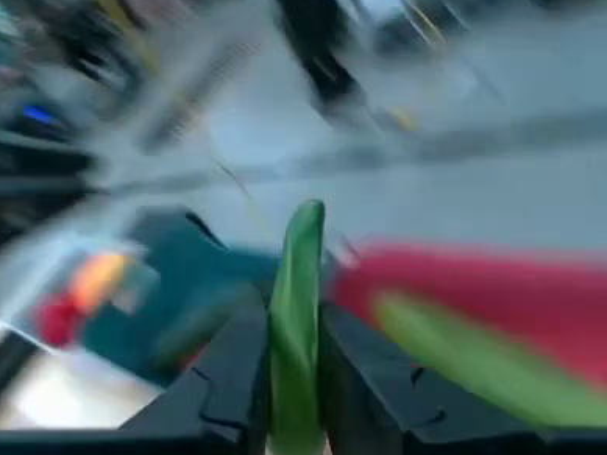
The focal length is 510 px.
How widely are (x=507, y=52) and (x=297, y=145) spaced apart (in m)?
0.931

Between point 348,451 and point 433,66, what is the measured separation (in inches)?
96.34

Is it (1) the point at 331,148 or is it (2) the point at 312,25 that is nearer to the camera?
(1) the point at 331,148

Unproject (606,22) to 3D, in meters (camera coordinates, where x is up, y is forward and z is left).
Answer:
(0.747, 2.004, -1.092)

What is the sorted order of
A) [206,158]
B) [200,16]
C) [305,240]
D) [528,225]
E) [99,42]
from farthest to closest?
1. [200,16]
2. [99,42]
3. [206,158]
4. [528,225]
5. [305,240]

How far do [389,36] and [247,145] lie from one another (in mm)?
957

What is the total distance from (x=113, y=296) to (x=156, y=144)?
2.951 meters

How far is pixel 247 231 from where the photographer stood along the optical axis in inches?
79.24

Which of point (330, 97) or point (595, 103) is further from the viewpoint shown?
point (330, 97)

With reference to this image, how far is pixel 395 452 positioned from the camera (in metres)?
0.064

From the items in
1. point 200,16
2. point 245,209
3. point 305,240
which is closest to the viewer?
point 305,240

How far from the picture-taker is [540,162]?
1614 millimetres

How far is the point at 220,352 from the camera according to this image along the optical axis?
7.9cm

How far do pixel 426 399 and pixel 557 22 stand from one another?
8.049ft

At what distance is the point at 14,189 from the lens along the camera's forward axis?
9.06 inches

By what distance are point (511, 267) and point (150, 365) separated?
298 mm

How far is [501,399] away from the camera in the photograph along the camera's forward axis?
0.827 feet

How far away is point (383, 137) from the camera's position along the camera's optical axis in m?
2.095

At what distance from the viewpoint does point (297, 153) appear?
2321mm

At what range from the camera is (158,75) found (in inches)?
164.24

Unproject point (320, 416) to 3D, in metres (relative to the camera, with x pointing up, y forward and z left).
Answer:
(-0.036, 0.097, -0.003)

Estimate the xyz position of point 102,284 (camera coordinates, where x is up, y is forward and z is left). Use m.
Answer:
(-0.052, 0.446, 0.184)

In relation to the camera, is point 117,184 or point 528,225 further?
point 117,184
